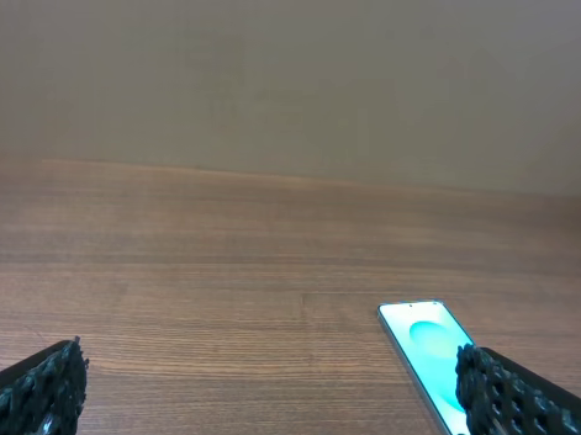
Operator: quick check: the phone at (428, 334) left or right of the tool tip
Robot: right
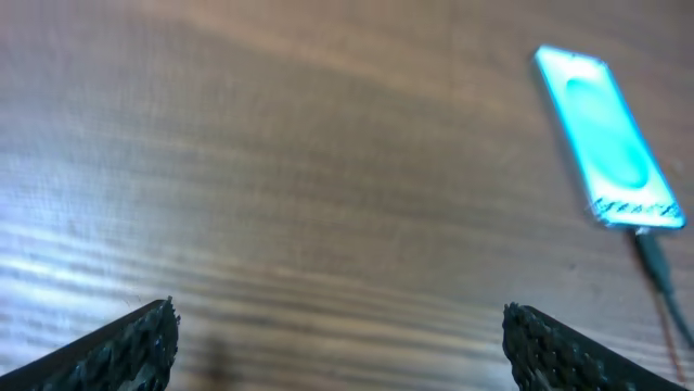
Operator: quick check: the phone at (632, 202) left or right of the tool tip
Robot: right
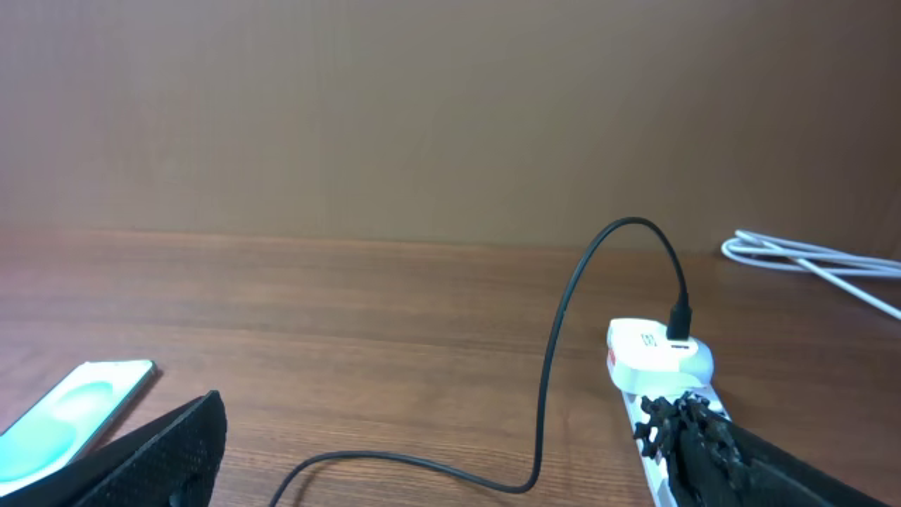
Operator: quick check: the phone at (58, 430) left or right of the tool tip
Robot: left
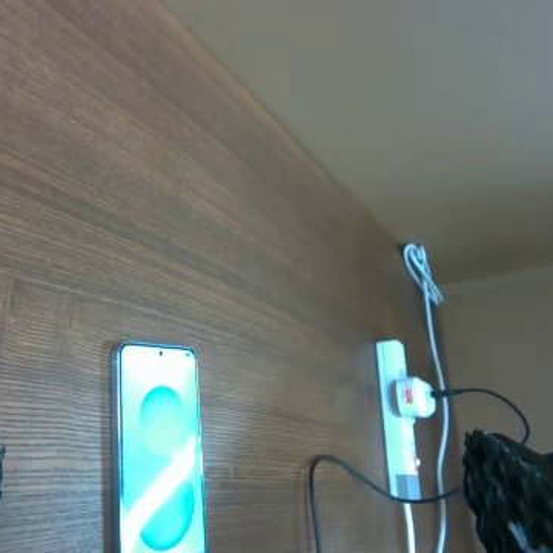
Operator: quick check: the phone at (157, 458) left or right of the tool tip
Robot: left
